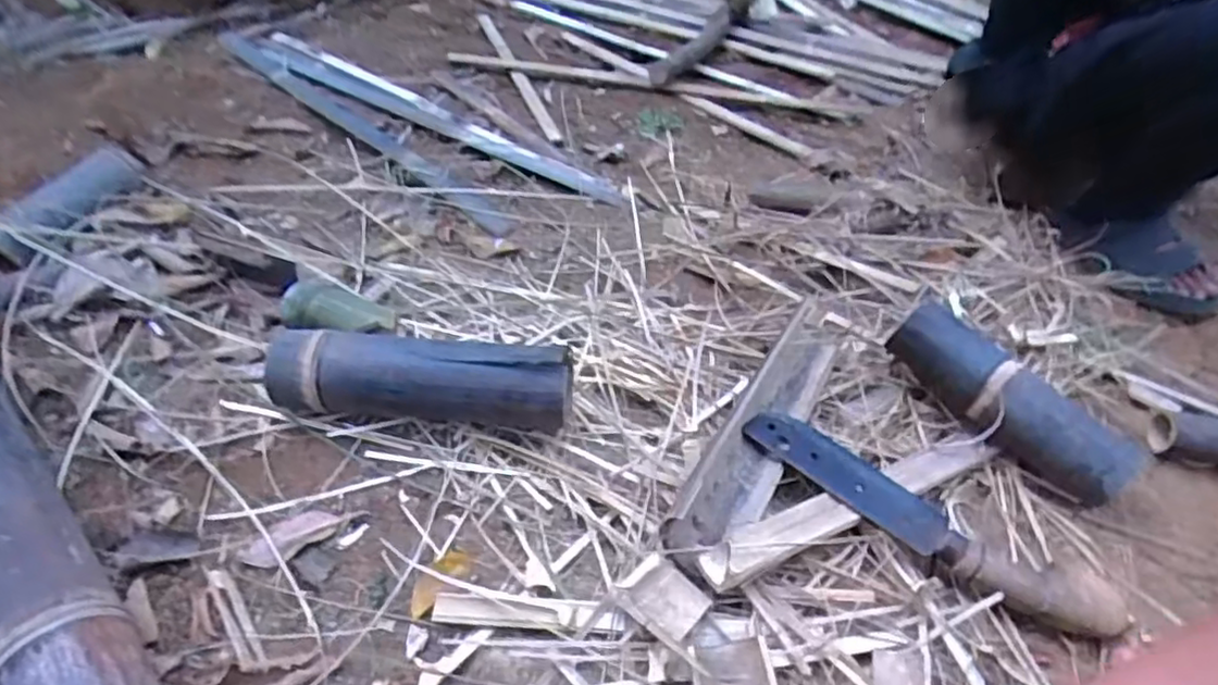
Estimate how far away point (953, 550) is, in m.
0.695
